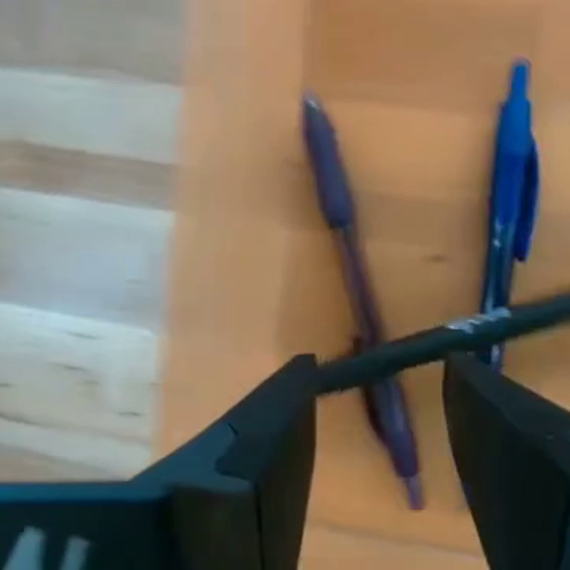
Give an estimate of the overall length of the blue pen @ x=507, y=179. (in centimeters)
around 7.9 cm
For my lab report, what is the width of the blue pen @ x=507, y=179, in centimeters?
I'd put it at 1.4 cm.
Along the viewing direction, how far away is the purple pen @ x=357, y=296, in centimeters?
I'd estimate 17.5 cm.
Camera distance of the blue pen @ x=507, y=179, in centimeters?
15.8 cm.
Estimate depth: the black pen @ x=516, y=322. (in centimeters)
I'd say 16.2 cm.
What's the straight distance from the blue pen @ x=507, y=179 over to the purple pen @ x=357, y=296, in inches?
Around 2.4 in.
